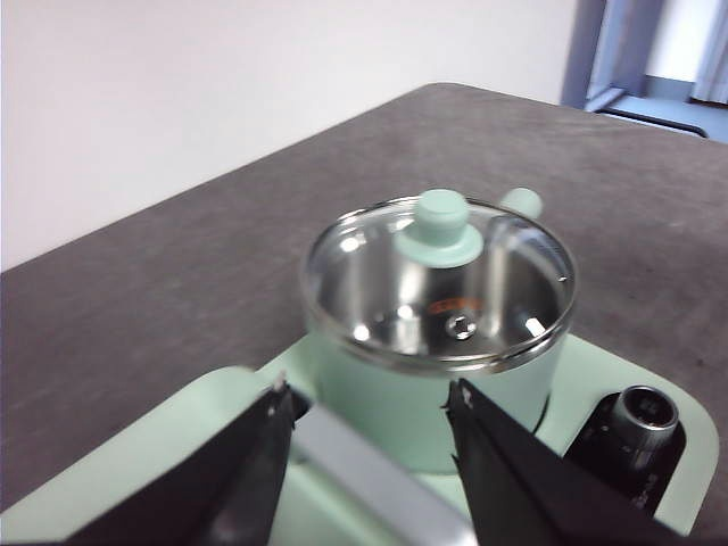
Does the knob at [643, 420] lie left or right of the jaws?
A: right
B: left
A
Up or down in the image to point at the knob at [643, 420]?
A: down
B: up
A
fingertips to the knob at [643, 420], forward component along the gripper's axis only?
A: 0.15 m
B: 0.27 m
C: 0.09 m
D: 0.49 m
A
